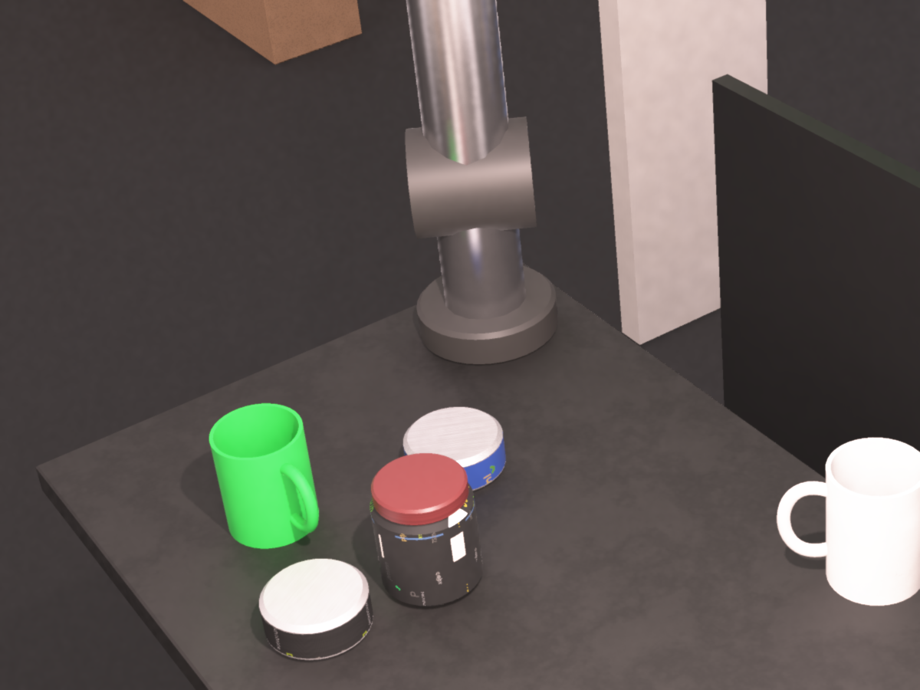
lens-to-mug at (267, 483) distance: 1.55 metres
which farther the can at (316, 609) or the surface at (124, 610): The surface at (124, 610)
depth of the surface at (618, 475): 1.62 metres
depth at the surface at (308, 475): 1.59 metres
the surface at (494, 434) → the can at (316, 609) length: 0.25 metres
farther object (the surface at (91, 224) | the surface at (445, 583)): The surface at (91, 224)
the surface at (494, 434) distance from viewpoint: 1.63 metres
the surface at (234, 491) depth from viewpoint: 1.56 metres
